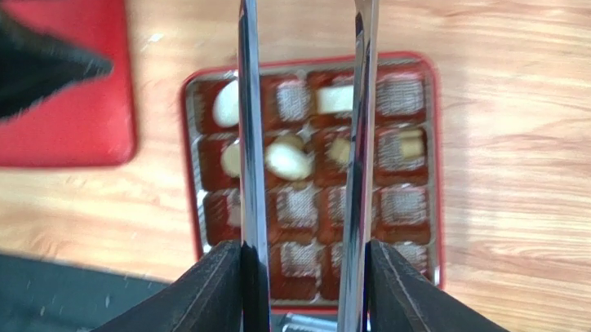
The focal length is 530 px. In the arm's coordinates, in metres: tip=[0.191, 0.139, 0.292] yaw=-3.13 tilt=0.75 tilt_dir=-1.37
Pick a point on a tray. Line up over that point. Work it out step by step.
Tray: at (304, 201)
Spot straight below the gripper: (369, 163)
Gap right in the image ~ -0.050 m
Gap up in the image ~ -0.029 m
Image right, in the arm's axes = (cos(yaw), sin(yaw)) = (cos(-3.13), sin(-3.13)) = (-1.000, -0.012)
Image up, in the arm's axes = (-sin(yaw), cos(yaw)) = (0.012, -1.000)
Move = gap right * image right + gap up * image up = -0.050 * (-1.000, -0.012) + (-0.029) * (0.012, -1.000) = (0.050, 0.030) m
New position = tip + move = (0.191, 0.139) + (0.050, 0.030) = (0.241, 0.169) m
Distance to move = sqrt(0.050**2 + 0.030**2) = 0.058 m
Already lined up (within 0.02 m)? 0.058 >= 0.02, so no
